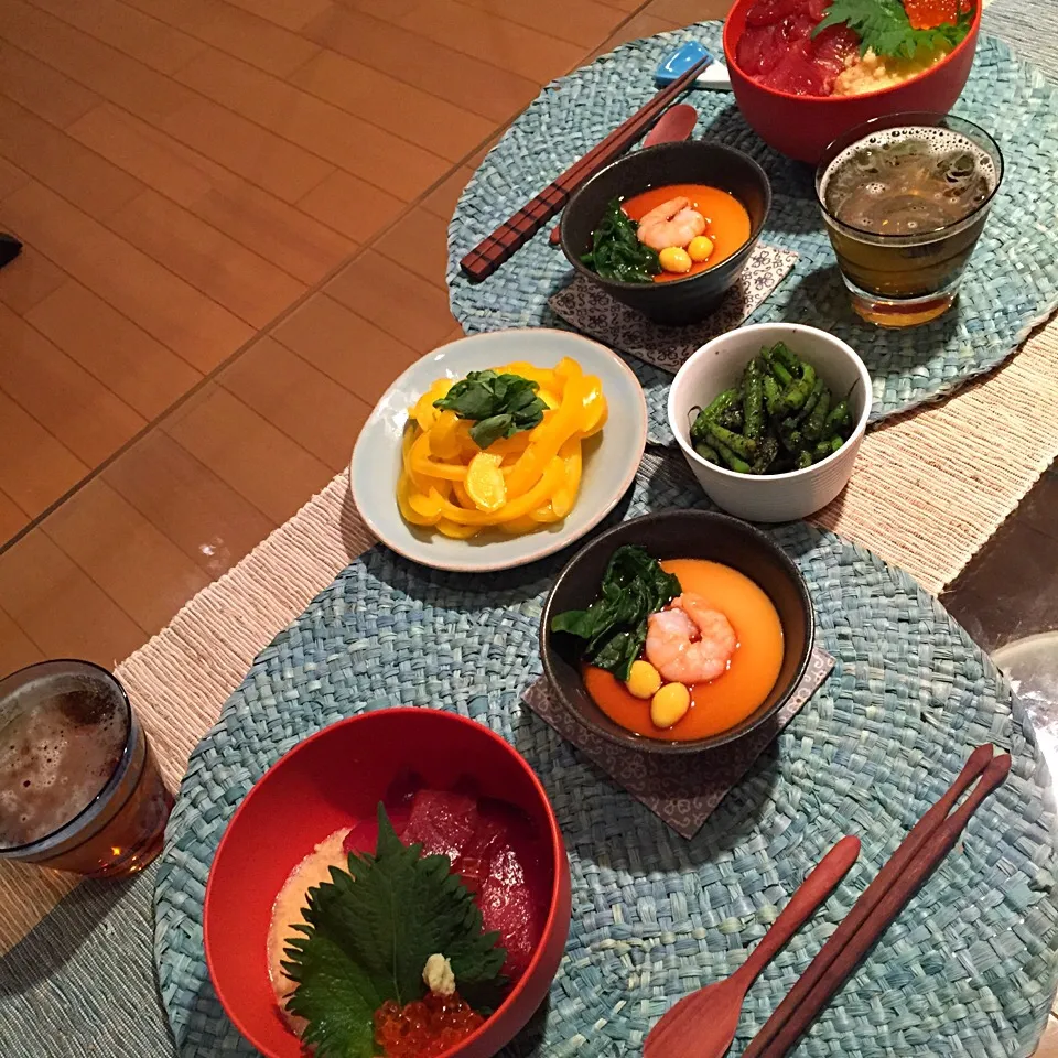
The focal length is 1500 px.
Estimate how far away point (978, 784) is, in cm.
57.8
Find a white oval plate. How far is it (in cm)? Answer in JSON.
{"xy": [493, 543], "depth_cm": 68.4}
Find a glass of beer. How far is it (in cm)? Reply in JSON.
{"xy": [906, 212], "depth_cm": 68.9}
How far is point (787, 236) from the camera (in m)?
0.76
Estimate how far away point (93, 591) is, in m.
0.81
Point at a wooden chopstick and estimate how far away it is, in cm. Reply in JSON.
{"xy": [568, 184], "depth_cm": 81.2}
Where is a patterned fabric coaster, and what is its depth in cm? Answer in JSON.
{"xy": [679, 775], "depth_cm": 60.7}
